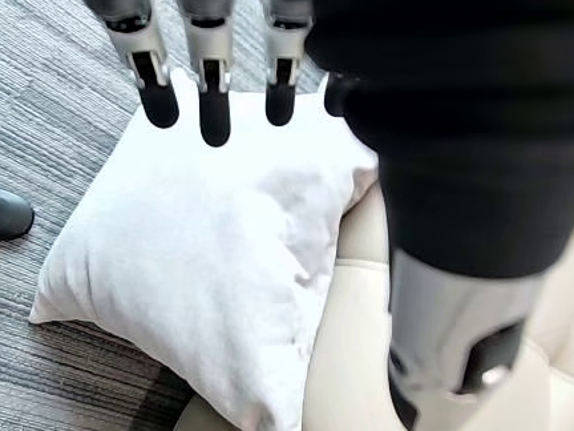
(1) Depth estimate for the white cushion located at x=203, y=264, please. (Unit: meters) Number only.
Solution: 0.402
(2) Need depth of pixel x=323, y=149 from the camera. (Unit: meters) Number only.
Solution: 0.433
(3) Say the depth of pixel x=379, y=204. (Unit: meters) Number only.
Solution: 0.471
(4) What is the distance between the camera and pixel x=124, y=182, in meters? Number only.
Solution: 0.475
